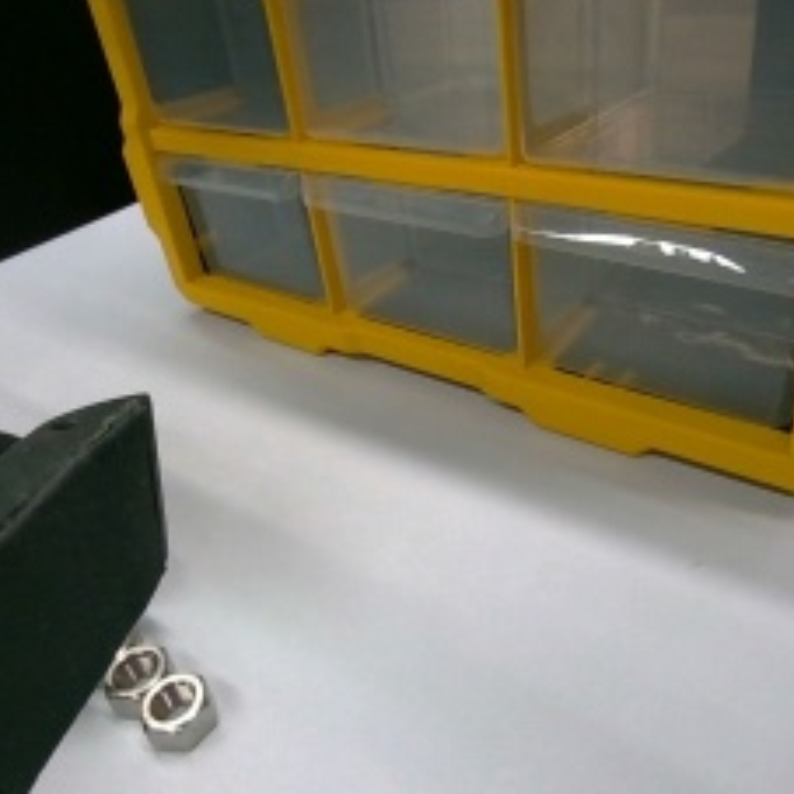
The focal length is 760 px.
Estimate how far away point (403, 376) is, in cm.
39.9
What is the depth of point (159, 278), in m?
0.549
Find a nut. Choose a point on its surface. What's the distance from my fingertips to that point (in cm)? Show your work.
Where the fingertips would meet: at (503, 418), depth ≈ 11.2 cm
Nut: at (180, 711), depth ≈ 24.5 cm
Ahead = object depth - fingertip depth = 24.5 - 11.2 = 13.3 cm
Right of the fingertips ≈ -9.4 cm
Down from the fingertips ≈ 10.3 cm
Straight-line distance = sqrt(ahead^2 + right^2 + down^2) = sqrt(13.3^2 + (-9.4)^2 + 10.3^2) = 19.3 cm
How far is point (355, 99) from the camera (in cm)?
33.8
